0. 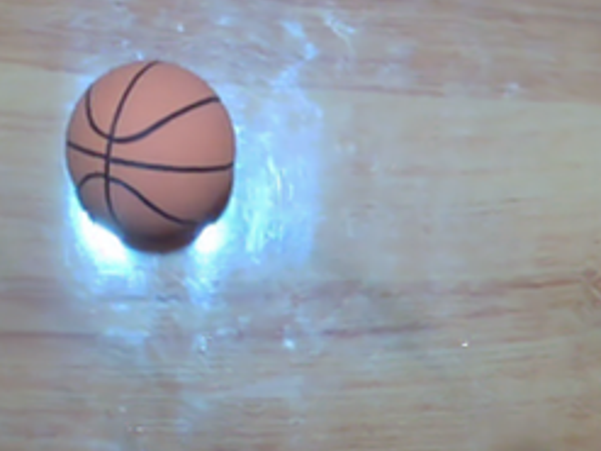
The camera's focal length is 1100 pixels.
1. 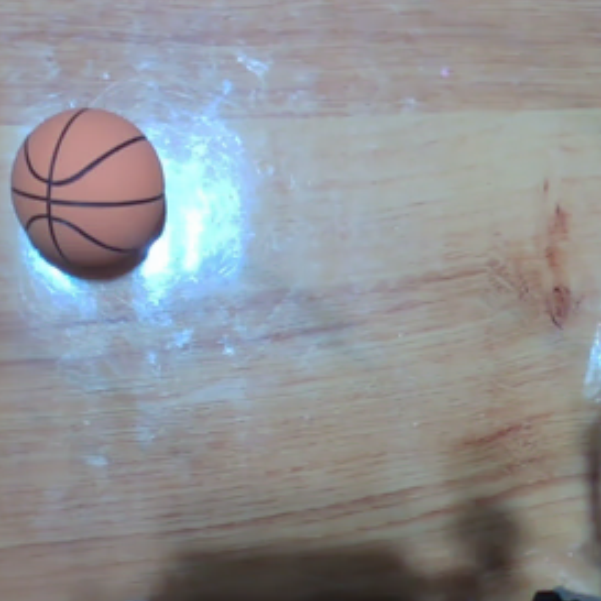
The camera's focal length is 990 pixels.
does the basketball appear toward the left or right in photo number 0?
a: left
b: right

a

